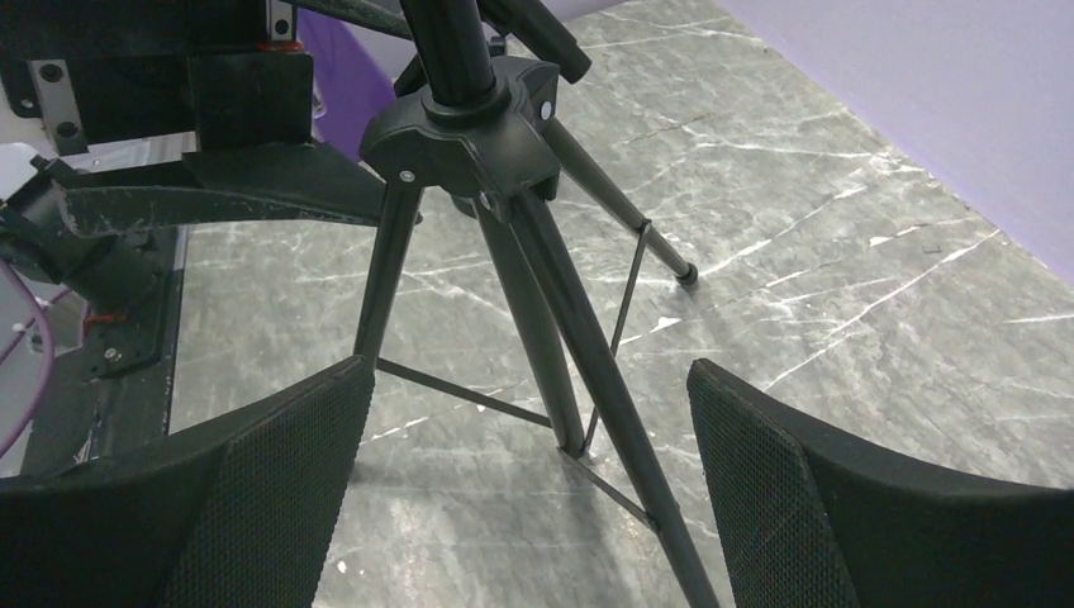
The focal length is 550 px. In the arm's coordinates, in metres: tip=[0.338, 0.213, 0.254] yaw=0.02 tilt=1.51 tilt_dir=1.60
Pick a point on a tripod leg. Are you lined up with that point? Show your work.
Tripod leg: pixel (538, 237)
Going straight down, the gripper lands at: (595, 564)
Gap right in the picture ~ 0.005 m (measured parallel to the ground, though from here the point appears left of the landing spot)
Gap up in the picture ~ 0.040 m
Picture right, in the arm's axes = (cos(yaw), sin(yaw)) = (cos(0.02), sin(0.02)) = (1.000, 0.020)
Picture up, in the arm's axes = (-sin(yaw), cos(yaw)) = (-0.020, 1.000)
Move = gap right * picture right + gap up * picture up = 0.005 * (1.000, 0.020) + 0.040 * (-0.020, 1.000) = (0.004, 0.040) m
Target = tip + move = (0.338, 0.213) + (0.004, 0.040) = (0.342, 0.253) m
Length of the move = sqrt(0.004**2 + 0.040**2) = 0.040 m
Lined up (within 0.02 m)? 0.040 >= 0.02, so no
